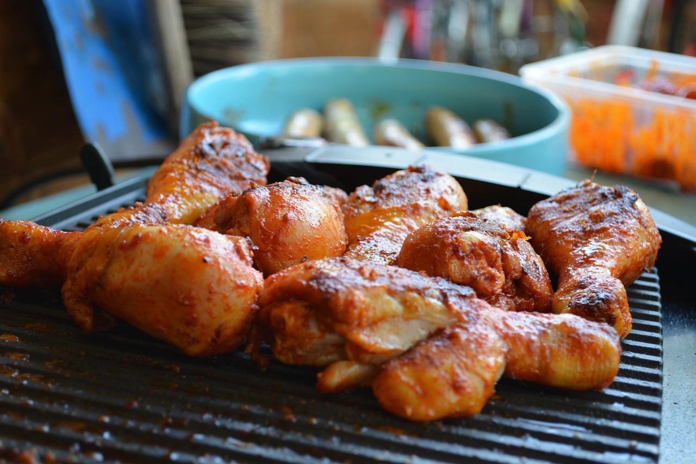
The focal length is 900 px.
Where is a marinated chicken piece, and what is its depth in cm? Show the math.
Pixel: (422, 339)
Edge pixels: (258, 313), (617, 369)
Size in pixels = √((617 − 258)² + (369 − 313)²) = 363 px
Actual size ≈ 11.9 cm
Depth = focal length × actual size / size in pixels = 900 × 11.9 / 363 = 29.5 cm
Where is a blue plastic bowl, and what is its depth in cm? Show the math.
Pixel: (385, 96)
Edge pixels: (191, 85), (569, 118)
Size in pixels = √((569 − 191)² + (118 − 85)²) = 379 px
Actual size ≈ 27.8 cm
Depth = focal length × actual size / size in pixels = 900 × 27.8 / 379 = 66.0 cm
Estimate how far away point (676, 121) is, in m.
0.553
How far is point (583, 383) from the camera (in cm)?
29.8
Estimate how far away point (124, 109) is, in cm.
64.9
